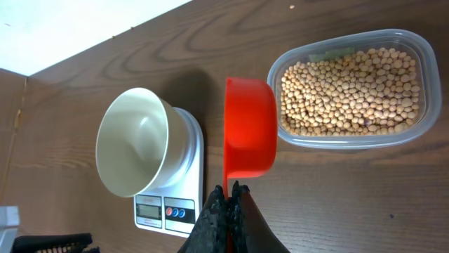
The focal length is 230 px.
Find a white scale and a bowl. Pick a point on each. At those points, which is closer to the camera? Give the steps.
White scale: at (167, 204), depth ≈ 39.0 cm
Bowl: at (401, 39), depth ≈ 22.3 cm
Compare the depths: 22.3 < 39.0
Closer: bowl
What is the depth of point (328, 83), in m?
0.260
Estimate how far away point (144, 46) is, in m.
0.535
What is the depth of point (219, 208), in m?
0.080
